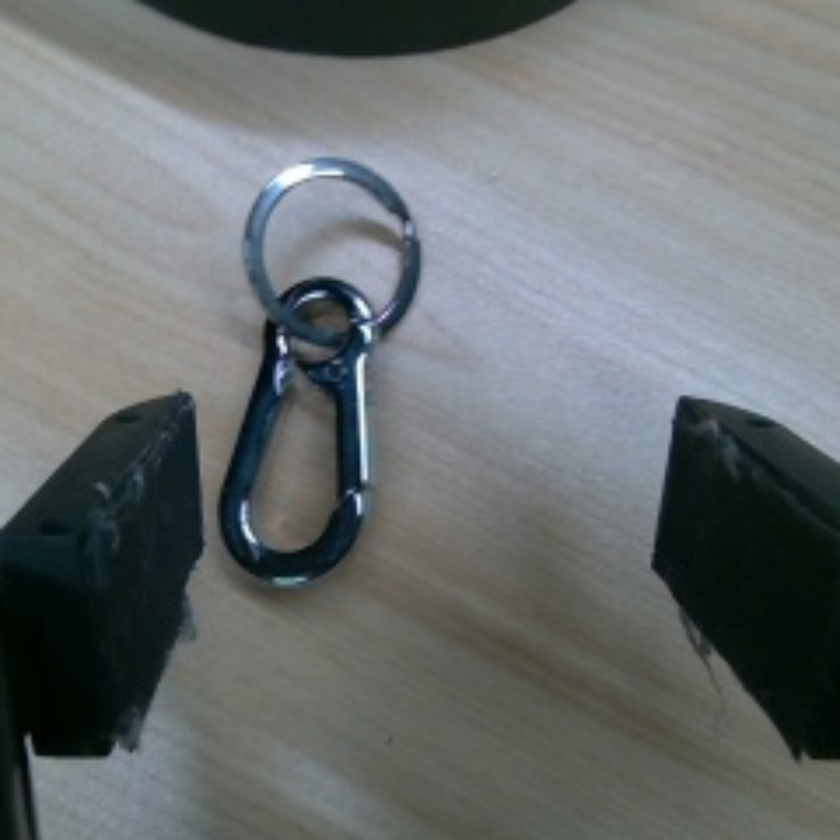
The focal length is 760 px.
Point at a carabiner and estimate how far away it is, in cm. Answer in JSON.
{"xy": [337, 376], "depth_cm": 12.1}
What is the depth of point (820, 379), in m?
0.13
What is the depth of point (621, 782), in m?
0.12
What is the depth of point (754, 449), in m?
0.08
